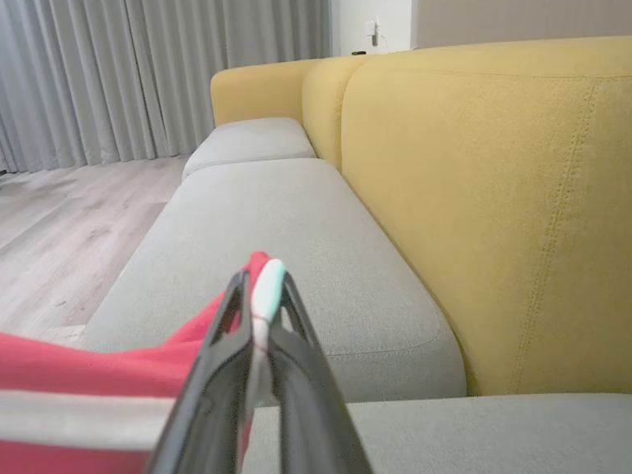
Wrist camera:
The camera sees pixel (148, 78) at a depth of 327.5 centimeters.
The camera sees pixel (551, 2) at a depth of 87.6 centimeters.
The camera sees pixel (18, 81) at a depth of 311.1 centimeters.
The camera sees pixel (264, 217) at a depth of 90.6 centimeters.
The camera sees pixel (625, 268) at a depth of 46.2 centimeters.
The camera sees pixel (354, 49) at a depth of 254.2 centimeters.
